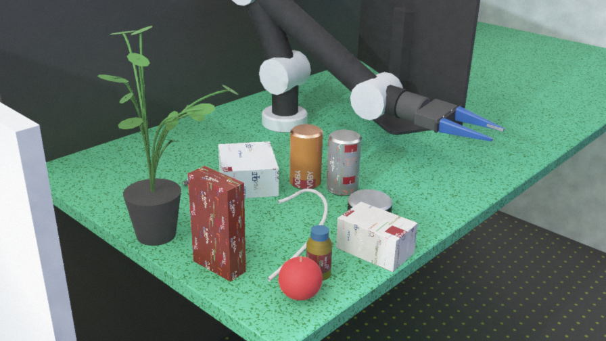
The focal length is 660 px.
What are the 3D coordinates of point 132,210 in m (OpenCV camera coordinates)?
(-0.290, 0.069, 1.124)

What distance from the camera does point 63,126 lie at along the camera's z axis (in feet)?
4.746

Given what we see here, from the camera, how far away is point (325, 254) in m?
1.058

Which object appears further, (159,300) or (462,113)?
(159,300)

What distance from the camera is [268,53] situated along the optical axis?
1568 millimetres

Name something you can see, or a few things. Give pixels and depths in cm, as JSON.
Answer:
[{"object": "box", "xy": [218, 222], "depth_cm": 103.7}]

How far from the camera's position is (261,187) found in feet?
4.310

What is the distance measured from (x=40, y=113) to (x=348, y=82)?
0.674 meters

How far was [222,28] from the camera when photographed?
168.8 centimetres

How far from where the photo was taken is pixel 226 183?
1.015m

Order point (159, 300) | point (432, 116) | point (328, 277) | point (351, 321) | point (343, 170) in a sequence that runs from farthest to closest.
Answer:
point (351, 321)
point (159, 300)
point (432, 116)
point (343, 170)
point (328, 277)

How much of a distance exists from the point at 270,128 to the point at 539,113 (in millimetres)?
732

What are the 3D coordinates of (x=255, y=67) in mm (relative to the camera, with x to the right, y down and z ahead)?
(-130, -284, 1825)

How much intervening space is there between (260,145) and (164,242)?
0.332 metres

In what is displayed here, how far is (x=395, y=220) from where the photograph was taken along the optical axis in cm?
113.3

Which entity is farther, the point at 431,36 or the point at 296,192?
the point at 431,36

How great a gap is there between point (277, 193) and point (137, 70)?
48.7 centimetres

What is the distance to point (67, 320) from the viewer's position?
2.019 ft
